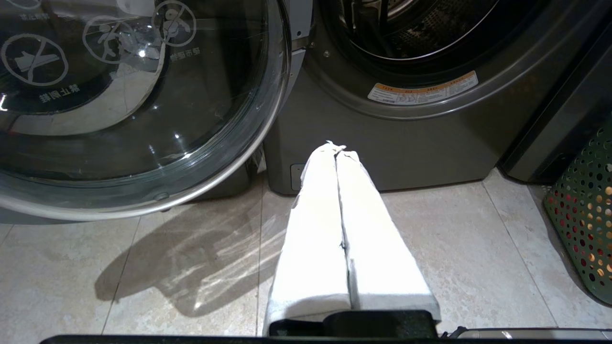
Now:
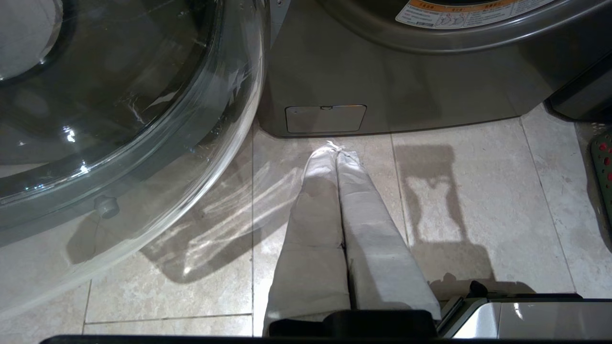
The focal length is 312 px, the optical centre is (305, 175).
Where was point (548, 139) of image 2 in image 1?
[508, 198]
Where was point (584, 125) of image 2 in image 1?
[535, 187]
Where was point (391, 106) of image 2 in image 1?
[373, 165]
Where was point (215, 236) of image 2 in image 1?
[225, 275]
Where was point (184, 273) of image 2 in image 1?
[195, 308]
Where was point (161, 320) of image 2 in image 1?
out of view
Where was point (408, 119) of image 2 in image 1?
[388, 178]
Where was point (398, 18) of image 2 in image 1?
[369, 96]
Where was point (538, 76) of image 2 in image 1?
[481, 142]
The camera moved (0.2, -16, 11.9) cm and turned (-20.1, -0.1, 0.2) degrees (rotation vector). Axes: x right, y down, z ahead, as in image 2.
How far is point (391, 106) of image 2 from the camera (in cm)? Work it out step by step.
Match in image 1: (373, 165)
Lens distortion: small
Corrected for the turn = (373, 165) rotated by (20.1, 0.1, -0.2) degrees = (379, 49)
Parallax in y = 49 - 106 = -57 px
Pixels from centre = 49 - 175 = -126 px
Depth = (focal length · move down - pixels from centre · move ahead) / parallax = (312 · (-16) - (-126) · 11.9) / (-57) = (-4992 - (-1499.4)) / (-57) = -3492.6 / (-57) = 61.3 cm
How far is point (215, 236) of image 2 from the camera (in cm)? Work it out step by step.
Match in image 1: (225, 275)
Lens distortion: small
Corrected for the turn = (225, 275) rotated by (20.1, 0.1, -0.2) degrees = (229, 163)
Parallax in y = 163 - 236 = -73 px
Pixels from centre = 163 - 175 = -12 px
Depth = (focal length · move down - pixels from centre · move ahead) / parallax = (312 · (-16) - (-12) · 11.9) / (-73) = (-4992 - (-142.8)) / (-73) = -4849.2 / (-73) = 66.4 cm
